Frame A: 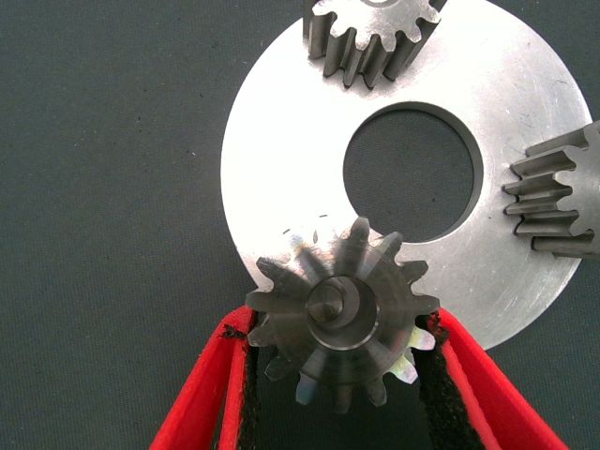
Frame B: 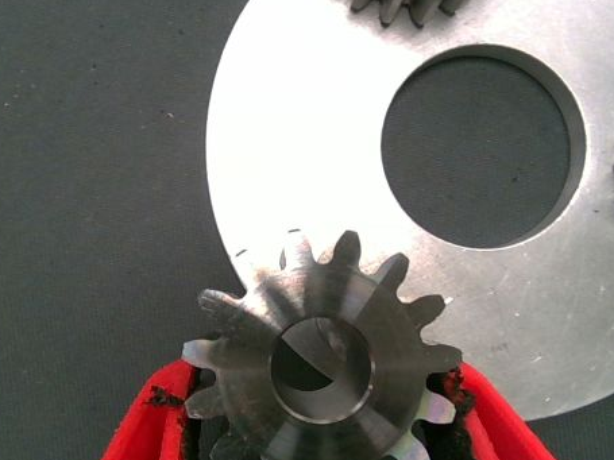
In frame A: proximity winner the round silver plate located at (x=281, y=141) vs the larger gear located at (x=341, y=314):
the larger gear
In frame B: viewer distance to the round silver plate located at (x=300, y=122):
0.13 m
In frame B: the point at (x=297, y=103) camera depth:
0.13 m
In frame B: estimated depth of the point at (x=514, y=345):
0.14 m
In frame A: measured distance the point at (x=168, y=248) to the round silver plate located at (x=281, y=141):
0.06 m
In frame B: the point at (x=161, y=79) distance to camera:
0.14 m
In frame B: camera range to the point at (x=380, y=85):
0.14 m
